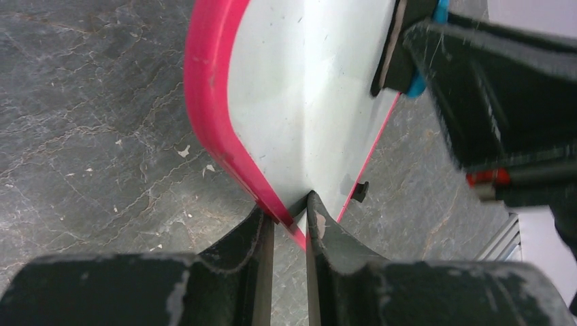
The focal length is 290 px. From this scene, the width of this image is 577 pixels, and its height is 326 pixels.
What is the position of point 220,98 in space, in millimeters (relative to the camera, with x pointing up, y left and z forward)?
(17, 19, 75)

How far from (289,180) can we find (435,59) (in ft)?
0.321

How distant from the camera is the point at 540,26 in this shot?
0.515m

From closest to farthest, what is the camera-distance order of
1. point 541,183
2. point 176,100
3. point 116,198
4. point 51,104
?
1. point 541,183
2. point 51,104
3. point 116,198
4. point 176,100

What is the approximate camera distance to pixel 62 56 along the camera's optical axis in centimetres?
18.8

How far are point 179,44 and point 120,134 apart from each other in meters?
0.083

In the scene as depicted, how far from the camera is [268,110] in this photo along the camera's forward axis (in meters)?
0.096

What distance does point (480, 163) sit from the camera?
5.85 inches

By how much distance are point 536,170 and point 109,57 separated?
0.260 metres

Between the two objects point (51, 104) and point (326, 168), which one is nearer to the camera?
point (326, 168)

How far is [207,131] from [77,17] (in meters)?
0.185

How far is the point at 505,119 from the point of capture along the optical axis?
140 millimetres

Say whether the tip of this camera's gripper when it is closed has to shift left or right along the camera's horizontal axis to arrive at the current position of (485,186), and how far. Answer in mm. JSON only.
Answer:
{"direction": "right", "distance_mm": 100}

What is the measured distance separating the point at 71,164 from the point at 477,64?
0.803ft

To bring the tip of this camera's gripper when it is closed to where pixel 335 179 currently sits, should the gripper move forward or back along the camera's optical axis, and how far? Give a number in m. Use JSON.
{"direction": "forward", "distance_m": 0.026}

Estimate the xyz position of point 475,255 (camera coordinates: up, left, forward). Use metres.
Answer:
(-0.171, -0.338, 0.542)

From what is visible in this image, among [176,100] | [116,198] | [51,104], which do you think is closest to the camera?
[51,104]

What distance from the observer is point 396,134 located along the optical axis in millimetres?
389

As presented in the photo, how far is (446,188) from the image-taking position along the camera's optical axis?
470mm

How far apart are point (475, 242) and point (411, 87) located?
495 millimetres

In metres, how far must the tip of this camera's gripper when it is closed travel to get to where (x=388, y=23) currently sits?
0.107

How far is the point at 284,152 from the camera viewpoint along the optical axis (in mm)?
114

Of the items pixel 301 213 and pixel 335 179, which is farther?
pixel 335 179

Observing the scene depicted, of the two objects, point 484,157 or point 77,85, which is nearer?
point 484,157

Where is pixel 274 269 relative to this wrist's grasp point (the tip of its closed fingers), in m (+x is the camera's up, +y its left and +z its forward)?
(-0.085, 0.016, 0.139)

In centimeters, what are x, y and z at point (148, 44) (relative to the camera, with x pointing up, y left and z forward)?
(8.9, 10.7, 21.6)

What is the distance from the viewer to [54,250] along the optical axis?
18.9cm
